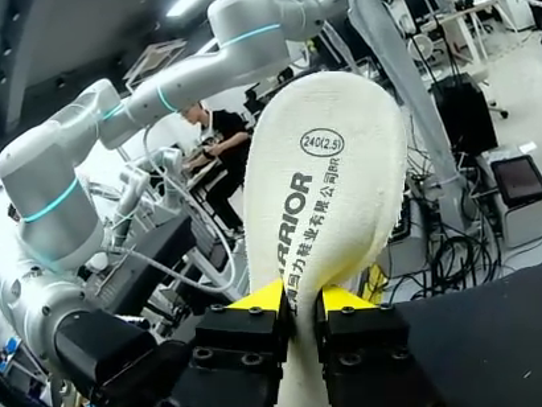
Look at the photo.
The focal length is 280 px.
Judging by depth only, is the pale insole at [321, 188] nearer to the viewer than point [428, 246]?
yes
